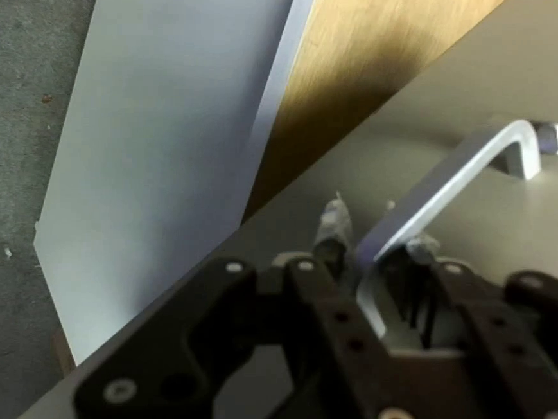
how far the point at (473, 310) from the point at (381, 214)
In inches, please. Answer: ~3 inches
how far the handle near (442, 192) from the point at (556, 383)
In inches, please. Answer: ~3 inches
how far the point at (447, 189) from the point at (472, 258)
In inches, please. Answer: ~1 inch
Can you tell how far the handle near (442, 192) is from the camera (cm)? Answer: ~15 centimeters
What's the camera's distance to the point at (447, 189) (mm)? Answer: ~153 millimeters
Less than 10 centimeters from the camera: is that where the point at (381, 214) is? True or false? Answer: false
